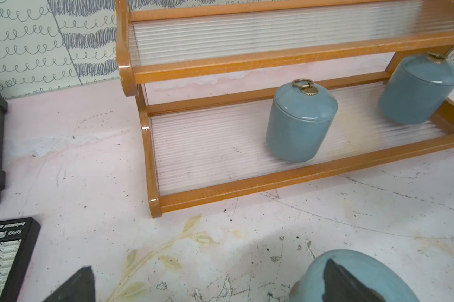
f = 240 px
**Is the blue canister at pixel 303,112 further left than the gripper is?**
no

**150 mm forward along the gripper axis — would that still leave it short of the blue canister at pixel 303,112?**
yes

